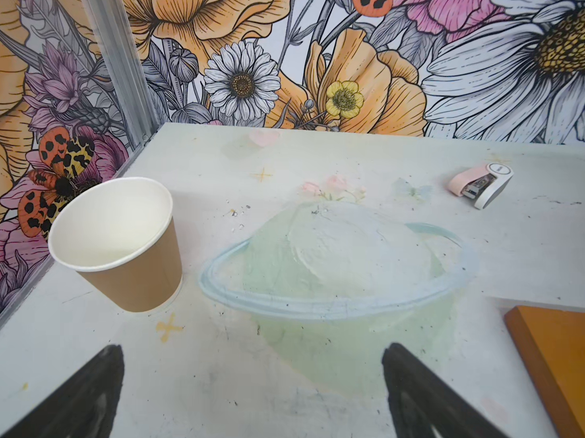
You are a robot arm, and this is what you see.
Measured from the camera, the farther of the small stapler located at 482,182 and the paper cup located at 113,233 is the small stapler.
